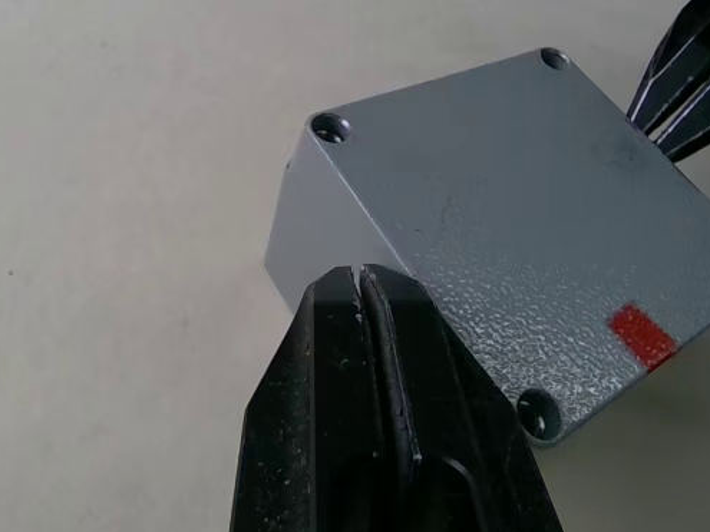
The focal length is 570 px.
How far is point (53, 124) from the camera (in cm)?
16.5
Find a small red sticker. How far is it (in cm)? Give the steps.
Location: (643, 337)
Opposite edges: (617, 311), (665, 359)
Size in pixels = √((665 - 617)² + (359 - 311)²) = 68 px
Actual size ≈ 1.1 cm
Distance from the camera = focal length × actual size / size in pixels = 570 × 1.1 / 68 = 9.2 cm
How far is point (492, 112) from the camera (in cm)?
12.0
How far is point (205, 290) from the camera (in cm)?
14.7
